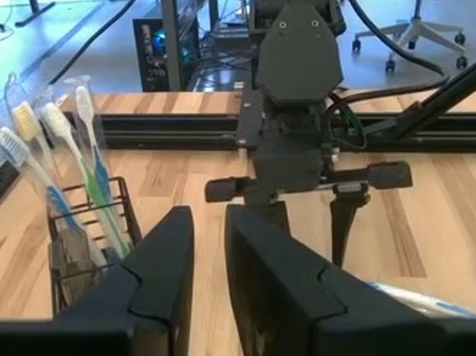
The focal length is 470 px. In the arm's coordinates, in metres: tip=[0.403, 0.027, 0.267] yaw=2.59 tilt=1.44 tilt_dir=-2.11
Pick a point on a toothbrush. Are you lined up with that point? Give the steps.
Toothbrush: pixel (17, 154)
Where the gripper would land if it went straight down: below the picture
Offset right in the picture ≈ -0.141 m
Offset up in the picture ≈ 0.233 m
Picture right, in the arm's axes = (cos(yaw), sin(yaw)) = (cos(2.59), sin(2.59)) = (-0.852, 0.524)
Picture up, in the arm's axes = (-sin(yaw), cos(yaw)) = (-0.524, -0.852)
Move = offset right * picture right + offset up * picture up = -0.141 * (-0.852, 0.524) + 0.233 * (-0.524, -0.852) = (-0.002, -0.272) m
Target = tip + move = (0.403, 0.027) + (-0.002, -0.272) = (0.401, -0.245) m
Distance to move = sqrt((-0.002)^2 + (-0.272)^2) = 0.272 m
Lined up (within 0.02 m)? 0.272 >= 0.02, so no
